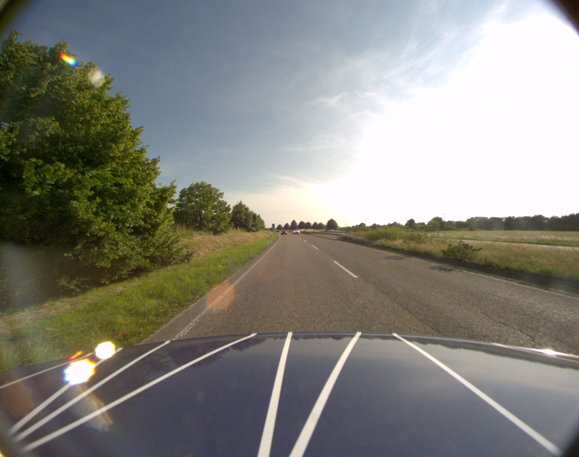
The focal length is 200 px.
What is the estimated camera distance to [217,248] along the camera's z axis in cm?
1524

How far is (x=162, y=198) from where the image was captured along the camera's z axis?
939cm

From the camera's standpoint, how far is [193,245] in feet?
43.4

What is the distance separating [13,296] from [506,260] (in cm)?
1371

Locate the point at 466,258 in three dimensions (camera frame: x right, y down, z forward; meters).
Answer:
(6.47, 1.04, 7.48)

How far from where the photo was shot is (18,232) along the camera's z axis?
5662mm

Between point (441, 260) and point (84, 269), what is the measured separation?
11.8 metres

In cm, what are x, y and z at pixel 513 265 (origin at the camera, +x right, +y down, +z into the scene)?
(682, 107, 622)

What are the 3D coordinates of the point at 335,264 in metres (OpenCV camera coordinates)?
(2.01, 1.53, 9.18)

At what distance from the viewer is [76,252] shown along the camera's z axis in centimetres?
561

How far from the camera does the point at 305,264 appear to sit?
9.46 metres

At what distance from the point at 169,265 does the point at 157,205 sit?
2.87 meters

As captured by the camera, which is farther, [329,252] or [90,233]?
[329,252]

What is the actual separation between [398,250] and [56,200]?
1432cm

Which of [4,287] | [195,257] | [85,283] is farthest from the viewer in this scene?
[195,257]

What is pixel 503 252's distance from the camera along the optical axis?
7.64 m

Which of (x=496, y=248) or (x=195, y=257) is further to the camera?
(x=195, y=257)

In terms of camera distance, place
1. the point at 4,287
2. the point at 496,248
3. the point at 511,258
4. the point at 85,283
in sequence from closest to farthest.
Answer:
the point at 4,287 < the point at 85,283 < the point at 511,258 < the point at 496,248

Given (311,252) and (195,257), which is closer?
(195,257)

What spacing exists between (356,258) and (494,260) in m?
5.23

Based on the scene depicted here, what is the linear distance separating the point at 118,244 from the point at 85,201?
5.80 ft

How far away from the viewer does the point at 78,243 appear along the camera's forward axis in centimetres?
540

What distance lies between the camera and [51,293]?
555cm
